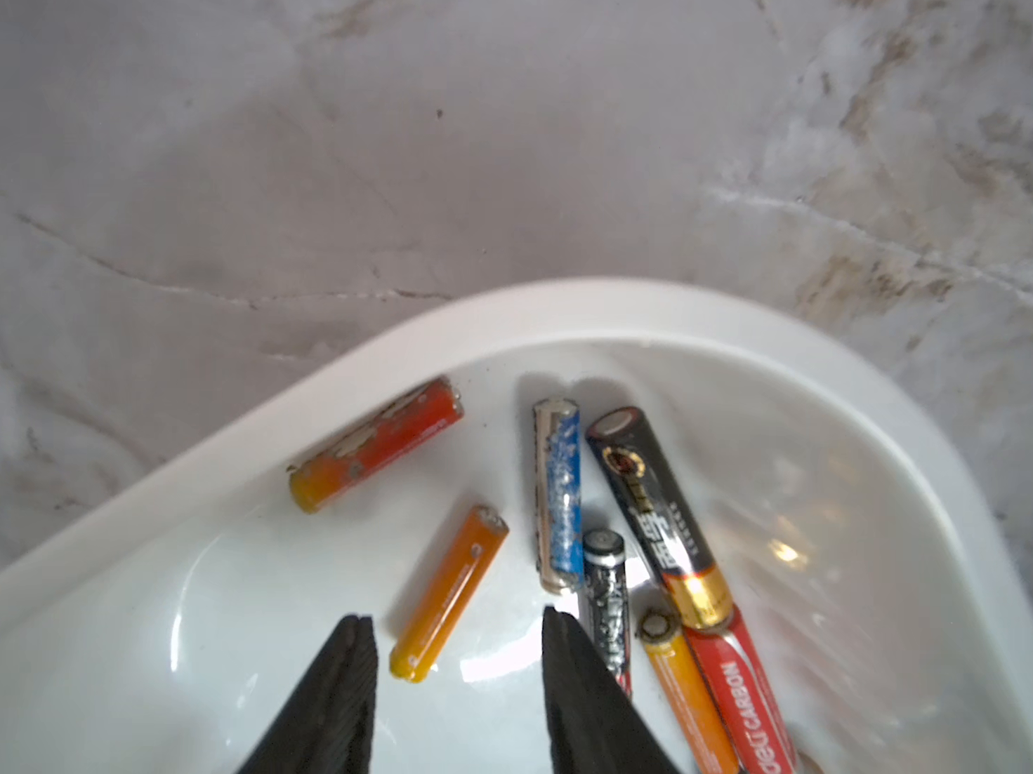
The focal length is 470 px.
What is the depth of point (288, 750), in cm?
6.2
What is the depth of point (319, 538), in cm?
12.0
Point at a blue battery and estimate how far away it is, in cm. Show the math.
Position in the image: (555, 412)
Edge pixels: (556, 398), (561, 592)
Size in the image = sqrt((561 - 556)**2 + (592 - 398)**2) = 194 px
Physical size ~ 4.5 cm
Depth = focal length * physical size / size in the image = 470 * 4.5 / 194 = 10.9 cm
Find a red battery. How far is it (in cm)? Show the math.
Position in the image: (724, 649)
Edge pixels: (720, 710), (770, 689)
Size in the image = sqrt((770 - 720)**2 + (710 - 689)**2) = 54 px
Physical size ~ 1.3 cm
Depth = focal length * physical size / size in the image = 470 * 1.3 / 54 = 11.3 cm
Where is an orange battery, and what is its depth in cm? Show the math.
Position in the image: (480, 535)
Edge pixels: (400, 677), (495, 510)
Size in the image = sqrt((495 - 400)**2 + (677 - 510)**2) = 192 px
Physical size ~ 4.9 cm
Depth = focal length * physical size / size in the image = 470 * 4.9 / 192 = 12.0 cm
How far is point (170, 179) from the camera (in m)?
0.108
